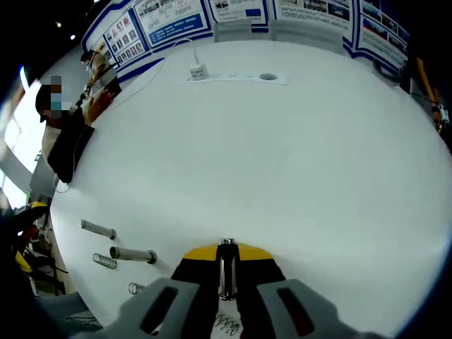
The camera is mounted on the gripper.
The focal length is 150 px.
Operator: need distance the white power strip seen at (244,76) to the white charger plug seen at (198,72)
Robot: 11.0 cm
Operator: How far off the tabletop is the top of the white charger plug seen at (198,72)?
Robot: 4.1 cm
